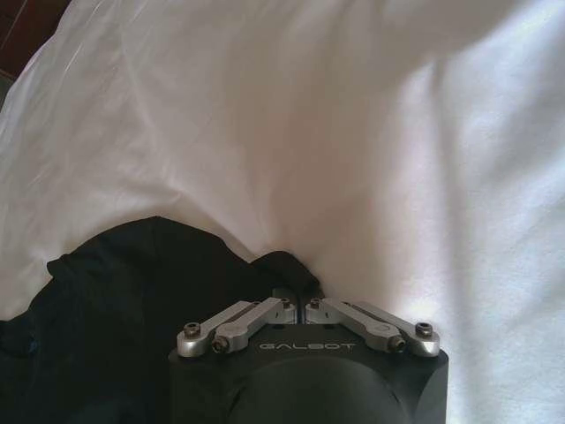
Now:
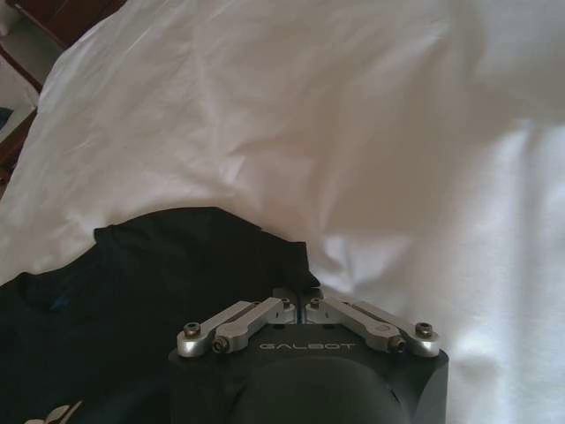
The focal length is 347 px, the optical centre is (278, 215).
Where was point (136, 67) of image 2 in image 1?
[75, 87]
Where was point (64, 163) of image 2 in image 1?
[22, 200]
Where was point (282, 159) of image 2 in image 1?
[215, 150]
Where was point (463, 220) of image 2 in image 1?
[385, 176]
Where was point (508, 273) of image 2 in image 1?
[434, 225]
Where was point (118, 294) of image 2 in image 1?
[85, 323]
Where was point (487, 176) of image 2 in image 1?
[403, 122]
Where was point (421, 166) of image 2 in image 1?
[341, 127]
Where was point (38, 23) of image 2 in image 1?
out of view
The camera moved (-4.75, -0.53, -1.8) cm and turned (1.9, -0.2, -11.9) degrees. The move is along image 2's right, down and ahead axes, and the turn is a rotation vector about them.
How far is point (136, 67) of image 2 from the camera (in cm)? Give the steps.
Same point in image 1: (75, 87)
Lens distortion: small
With the camera's turn undone = (75, 87) rotated by (-1.9, 0.2, 11.9) degrees = (108, 62)
Parallax in x = 108 − 136 = -28 px
Pixels from centre = 108 − 278 = -170 px
Depth = (focal length × move right − pixels from centre × move ahead) / parallax = (347 × (-4.75) − (-170) × (-1.8)) / (-28) = (-1648.25 − 306) / (-28) = -1954.25 / (-28) = 69.8 cm
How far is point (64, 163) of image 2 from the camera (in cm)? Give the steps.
Same point in image 1: (22, 200)
Lens distortion: small
With the camera's turn undone = (22, 200) rotated by (-1.9, 0.2, 11.9) degrees = (32, 159)
Parallax in x = 32 − 64 = -32 px
Pixels from centre = 32 − 278 = -246 px
Depth = (focal length × move right − pixels from centre × move ahead) / parallax = (347 × (-4.75) − (-246) × (-1.8)) / (-32) = (-1648.25 − 442.8) / (-32) = -2091.05 / (-32) = 65.3 cm
